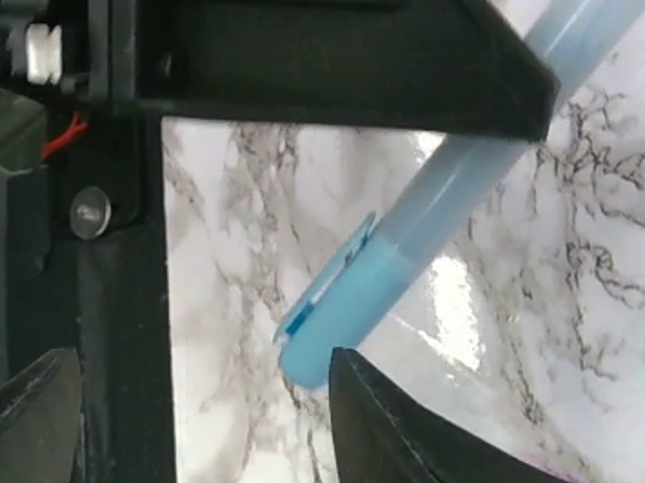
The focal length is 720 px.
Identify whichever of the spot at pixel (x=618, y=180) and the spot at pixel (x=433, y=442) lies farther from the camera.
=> spot at pixel (x=618, y=180)
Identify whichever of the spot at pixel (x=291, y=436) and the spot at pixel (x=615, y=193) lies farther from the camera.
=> spot at pixel (x=291, y=436)
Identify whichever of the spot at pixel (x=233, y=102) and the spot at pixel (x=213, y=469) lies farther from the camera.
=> spot at pixel (x=213, y=469)
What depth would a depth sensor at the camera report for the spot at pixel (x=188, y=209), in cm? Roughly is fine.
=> 37
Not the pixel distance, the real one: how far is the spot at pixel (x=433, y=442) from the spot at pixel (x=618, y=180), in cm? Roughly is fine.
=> 21
